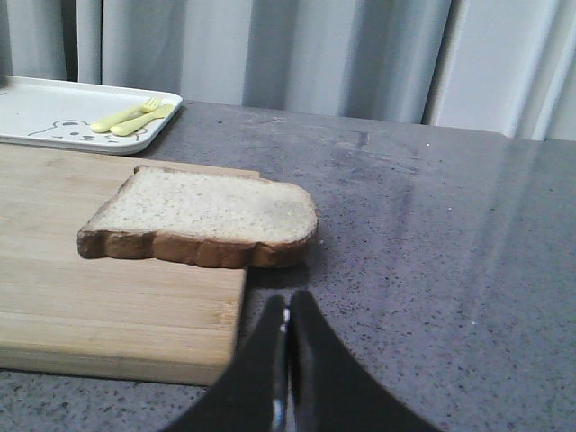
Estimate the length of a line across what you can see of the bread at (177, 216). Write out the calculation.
Real span ≈ 13.7 cm
Edges: (98, 210), (317, 227)
Span in pixels = √((317 - 98)² + (227 - 210)²) = 220 px
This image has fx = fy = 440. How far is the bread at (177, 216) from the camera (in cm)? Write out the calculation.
Depth = focal length × real span / span in pixels = 440 × 13.7 / 220 = 27.4 cm
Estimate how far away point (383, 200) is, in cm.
42.6
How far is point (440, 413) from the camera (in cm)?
20.4
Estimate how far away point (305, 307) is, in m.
0.10
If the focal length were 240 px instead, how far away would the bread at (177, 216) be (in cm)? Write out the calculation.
Depth = focal length × real span / span in pixels = 240 × 13.7 / 220 = 14.9 cm
